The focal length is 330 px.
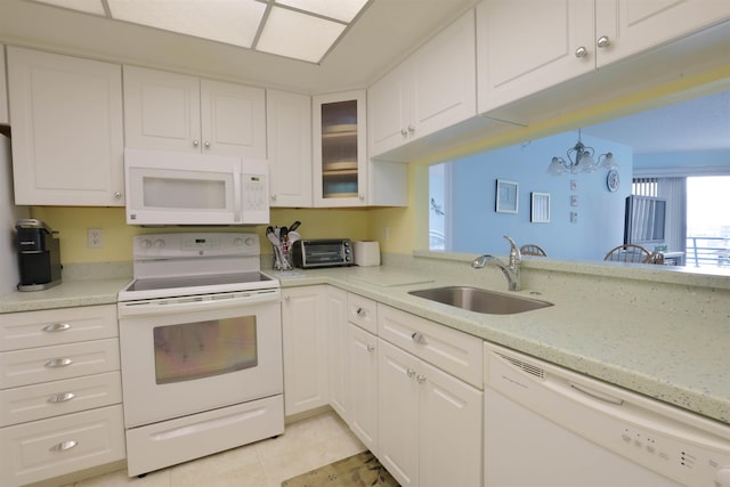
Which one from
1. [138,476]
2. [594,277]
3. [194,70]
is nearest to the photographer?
[594,277]

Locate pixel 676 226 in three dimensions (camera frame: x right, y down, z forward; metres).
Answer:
(5.62, -0.31, 5.99)

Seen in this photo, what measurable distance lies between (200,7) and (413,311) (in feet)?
5.25

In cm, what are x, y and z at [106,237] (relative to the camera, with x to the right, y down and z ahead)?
(-165, -4, 212)

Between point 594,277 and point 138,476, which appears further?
point 138,476

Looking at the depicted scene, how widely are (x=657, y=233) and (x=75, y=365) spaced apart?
797 cm

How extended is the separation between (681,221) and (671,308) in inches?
264

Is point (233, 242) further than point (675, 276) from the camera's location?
Yes

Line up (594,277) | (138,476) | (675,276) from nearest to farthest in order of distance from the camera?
1. (675,276)
2. (594,277)
3. (138,476)

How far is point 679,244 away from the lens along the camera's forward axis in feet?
19.8

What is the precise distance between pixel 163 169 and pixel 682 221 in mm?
7899

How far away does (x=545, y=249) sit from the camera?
15.1ft

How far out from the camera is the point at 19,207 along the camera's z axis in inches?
71.0

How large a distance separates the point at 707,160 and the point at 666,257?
2.90m

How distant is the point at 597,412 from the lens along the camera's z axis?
730mm

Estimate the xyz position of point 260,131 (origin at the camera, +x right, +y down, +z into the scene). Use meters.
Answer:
(-0.70, -0.75, 2.23)

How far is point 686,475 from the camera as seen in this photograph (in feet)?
1.97

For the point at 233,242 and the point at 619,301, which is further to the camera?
the point at 233,242

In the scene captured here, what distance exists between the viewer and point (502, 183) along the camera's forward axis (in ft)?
13.2

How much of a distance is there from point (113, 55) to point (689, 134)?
634cm

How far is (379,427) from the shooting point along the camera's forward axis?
5.17 feet

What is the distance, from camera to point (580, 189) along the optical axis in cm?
500

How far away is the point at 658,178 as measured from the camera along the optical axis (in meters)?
6.10
